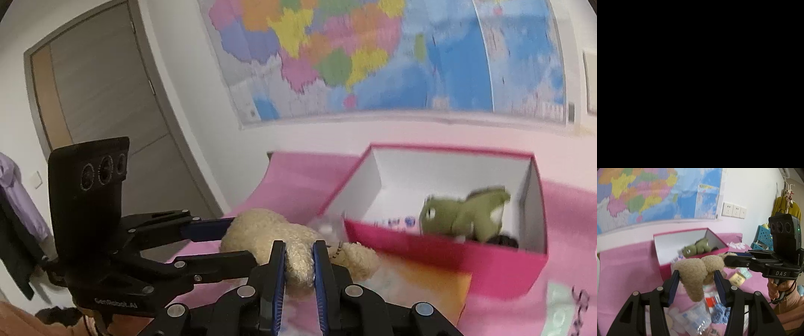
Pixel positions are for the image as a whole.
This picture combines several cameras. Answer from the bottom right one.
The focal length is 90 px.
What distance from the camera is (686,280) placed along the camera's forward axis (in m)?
0.107

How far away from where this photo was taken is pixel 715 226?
1.661 feet

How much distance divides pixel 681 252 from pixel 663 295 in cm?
34.1

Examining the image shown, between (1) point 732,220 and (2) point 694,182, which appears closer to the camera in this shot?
(2) point 694,182

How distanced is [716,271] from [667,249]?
33.9 centimetres

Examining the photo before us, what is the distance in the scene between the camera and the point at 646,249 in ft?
1.162

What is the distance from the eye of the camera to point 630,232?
0.972ft

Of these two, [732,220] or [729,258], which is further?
[732,220]

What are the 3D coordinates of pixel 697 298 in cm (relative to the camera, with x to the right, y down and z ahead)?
(-0.4, 7.0, 11.4)

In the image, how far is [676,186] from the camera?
0.912ft

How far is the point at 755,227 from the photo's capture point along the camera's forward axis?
73.3cm

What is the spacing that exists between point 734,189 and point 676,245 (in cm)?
49.3

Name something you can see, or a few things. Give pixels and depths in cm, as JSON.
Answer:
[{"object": "beige plush toy", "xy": [694, 273], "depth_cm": 10.8}, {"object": "pink box", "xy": [667, 270], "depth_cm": 24.1}]

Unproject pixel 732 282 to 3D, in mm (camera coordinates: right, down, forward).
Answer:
(121, 115, 286)

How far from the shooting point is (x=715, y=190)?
362 millimetres

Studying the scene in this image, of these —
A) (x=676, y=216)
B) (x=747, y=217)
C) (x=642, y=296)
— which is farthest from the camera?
(x=747, y=217)

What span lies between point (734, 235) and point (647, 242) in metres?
0.581

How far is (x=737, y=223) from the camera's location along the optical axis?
0.581m
